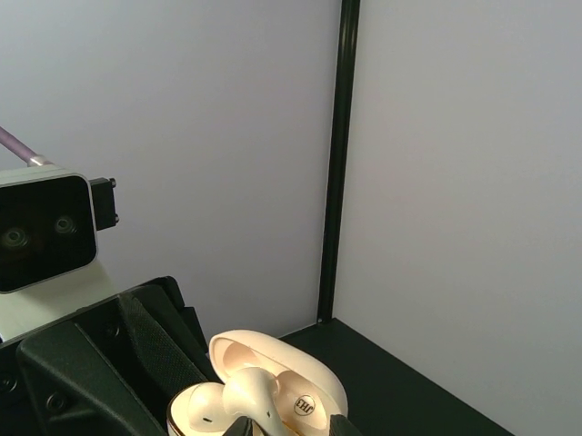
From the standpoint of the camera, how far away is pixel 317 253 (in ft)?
3.238

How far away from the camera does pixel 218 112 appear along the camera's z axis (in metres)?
0.734

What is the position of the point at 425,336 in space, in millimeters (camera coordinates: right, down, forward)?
(276, 244, 813)

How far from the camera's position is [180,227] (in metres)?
0.746

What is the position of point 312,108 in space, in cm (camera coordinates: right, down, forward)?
(4.6, -24.0, 86.4)

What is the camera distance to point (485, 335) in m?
0.708

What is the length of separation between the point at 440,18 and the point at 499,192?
1.052ft

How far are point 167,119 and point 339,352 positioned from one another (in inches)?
24.00

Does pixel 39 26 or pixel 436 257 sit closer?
pixel 39 26

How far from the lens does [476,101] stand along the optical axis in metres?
0.665

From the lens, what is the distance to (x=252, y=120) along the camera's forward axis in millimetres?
782

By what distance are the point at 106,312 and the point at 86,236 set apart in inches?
1.47

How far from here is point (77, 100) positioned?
0.592 metres

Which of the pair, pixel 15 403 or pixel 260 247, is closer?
pixel 15 403

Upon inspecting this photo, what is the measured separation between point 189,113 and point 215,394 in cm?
64.6

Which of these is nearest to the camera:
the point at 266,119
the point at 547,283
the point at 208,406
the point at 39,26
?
the point at 208,406

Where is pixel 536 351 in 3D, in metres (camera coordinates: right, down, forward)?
(0.399, 0.216, 0.642)

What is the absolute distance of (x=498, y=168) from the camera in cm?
65.1

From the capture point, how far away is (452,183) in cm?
71.9

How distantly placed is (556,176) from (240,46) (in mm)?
568

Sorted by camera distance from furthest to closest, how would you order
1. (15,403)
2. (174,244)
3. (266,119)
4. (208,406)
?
(266,119), (174,244), (15,403), (208,406)

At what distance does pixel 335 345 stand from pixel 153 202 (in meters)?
0.522

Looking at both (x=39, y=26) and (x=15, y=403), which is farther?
(x=39, y=26)
